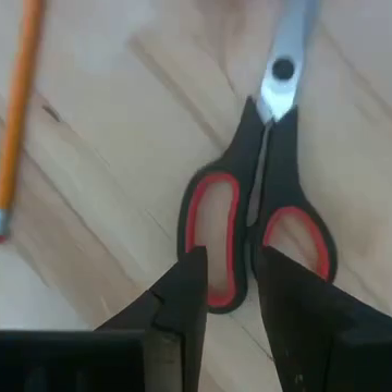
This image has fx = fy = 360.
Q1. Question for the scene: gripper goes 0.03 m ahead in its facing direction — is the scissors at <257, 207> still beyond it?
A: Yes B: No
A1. A: Yes

